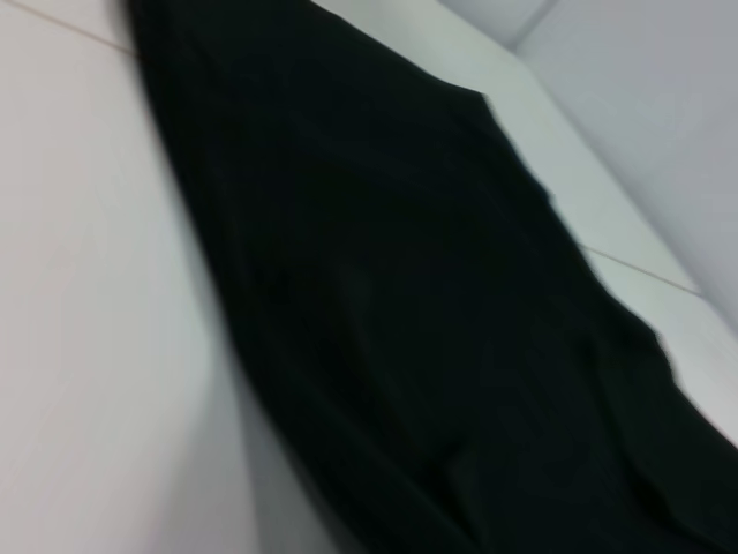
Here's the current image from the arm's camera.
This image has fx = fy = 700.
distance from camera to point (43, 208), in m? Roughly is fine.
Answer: 0.29 metres
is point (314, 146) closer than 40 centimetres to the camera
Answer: no
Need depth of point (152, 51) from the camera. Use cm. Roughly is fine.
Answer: 44 centimetres
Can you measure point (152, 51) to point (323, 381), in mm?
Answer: 243 millimetres
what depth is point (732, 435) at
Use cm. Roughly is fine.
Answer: 69 centimetres
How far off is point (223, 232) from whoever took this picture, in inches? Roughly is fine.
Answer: 14 inches
